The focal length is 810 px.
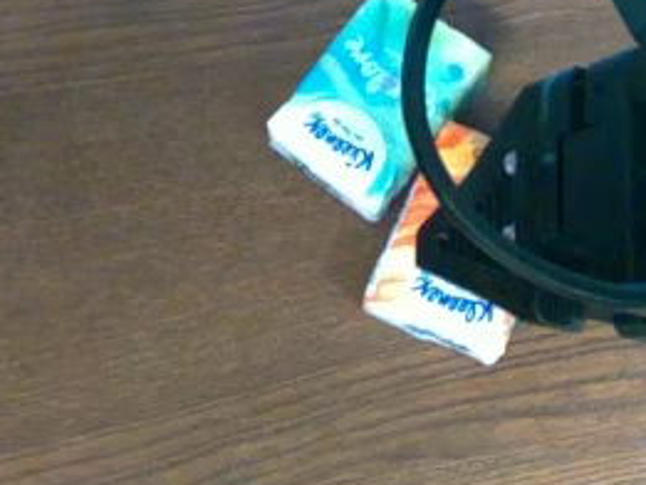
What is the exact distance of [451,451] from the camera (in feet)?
0.959

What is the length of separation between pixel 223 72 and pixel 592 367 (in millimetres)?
186

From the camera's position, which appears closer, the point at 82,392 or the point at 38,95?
the point at 82,392

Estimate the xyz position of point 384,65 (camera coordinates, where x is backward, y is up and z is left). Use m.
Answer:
(-0.298, 0.065, -0.023)

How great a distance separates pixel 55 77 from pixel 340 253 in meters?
0.133

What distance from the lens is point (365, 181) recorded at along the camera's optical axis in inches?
11.41

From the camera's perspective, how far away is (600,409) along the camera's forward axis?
0.296 metres

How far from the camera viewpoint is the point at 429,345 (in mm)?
302

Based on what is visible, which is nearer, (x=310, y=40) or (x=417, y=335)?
(x=417, y=335)

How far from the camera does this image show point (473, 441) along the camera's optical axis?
0.293 metres

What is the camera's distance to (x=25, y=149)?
1.053ft

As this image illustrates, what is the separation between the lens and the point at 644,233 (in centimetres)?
18.5

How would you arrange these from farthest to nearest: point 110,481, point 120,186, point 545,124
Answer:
point 120,186 → point 110,481 → point 545,124

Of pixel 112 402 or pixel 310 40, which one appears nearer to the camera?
pixel 112 402

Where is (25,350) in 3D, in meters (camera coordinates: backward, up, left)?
(-0.301, -0.040, 0.108)

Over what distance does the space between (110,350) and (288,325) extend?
0.217 feet

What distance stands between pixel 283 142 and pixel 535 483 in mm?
156

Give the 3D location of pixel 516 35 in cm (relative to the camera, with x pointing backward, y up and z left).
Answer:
(-33.6, 8.7, -8.2)

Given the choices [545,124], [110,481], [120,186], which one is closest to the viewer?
[545,124]

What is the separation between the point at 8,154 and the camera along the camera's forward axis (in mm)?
320

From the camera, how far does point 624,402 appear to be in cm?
29.7

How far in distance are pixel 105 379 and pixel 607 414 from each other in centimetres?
18.8

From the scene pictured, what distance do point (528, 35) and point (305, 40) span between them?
9.3 centimetres
